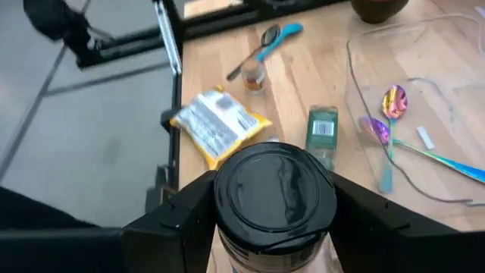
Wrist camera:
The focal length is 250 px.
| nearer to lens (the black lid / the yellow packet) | The black lid. |
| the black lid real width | 41 millimetres. |
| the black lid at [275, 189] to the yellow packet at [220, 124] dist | 323 millimetres. |
